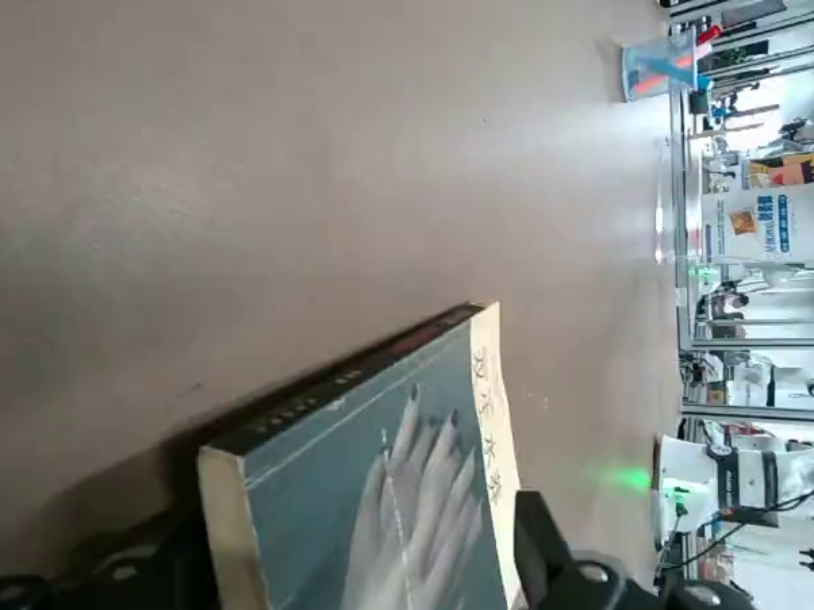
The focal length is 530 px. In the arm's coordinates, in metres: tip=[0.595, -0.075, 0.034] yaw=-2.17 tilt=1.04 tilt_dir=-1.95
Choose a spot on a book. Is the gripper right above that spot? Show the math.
Book: pixel (360, 499)
Going straight down, the gripper lands at: (362, 499)
Gap right in the image ≈ -0.001 m
Gap up in the image ≈ 0.001 m
Image right, in the arm's axes = (cos(yaw), sin(yaw)) = (cos(-2.17), sin(-2.17)) = (-0.564, -0.826)
Image up, in the arm's axes = (-sin(yaw), cos(yaw)) = (0.826, -0.564)
Move = gap right × image right + gap up × image up = -0.001 × (-0.564, -0.826) + 0.001 × (0.826, -0.564) = (0.001, 0.000) m
Goal = tip + move = (0.595, -0.075) + (0.001, 0.000) = (0.596, -0.075) m
Length of the move = √(0.001² + 0.000²) = 0.001 m
Lined up (within 0.02 m)? 0.001 < 0.02, so yes
